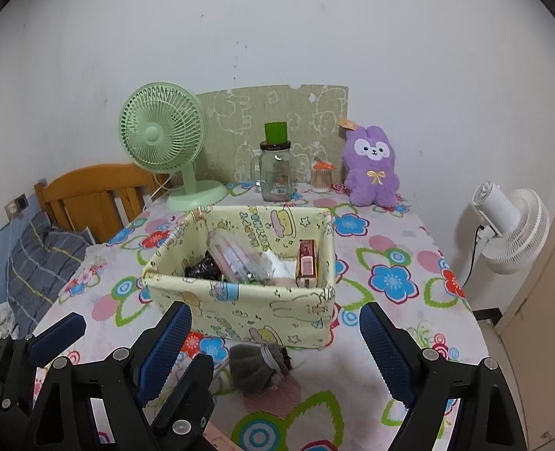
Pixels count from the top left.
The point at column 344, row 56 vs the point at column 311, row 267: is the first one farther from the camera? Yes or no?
yes

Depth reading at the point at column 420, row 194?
0.640m

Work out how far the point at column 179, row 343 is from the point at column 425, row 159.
0.731m

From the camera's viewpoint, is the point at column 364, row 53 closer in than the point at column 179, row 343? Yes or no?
no

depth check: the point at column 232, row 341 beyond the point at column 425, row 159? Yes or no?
no

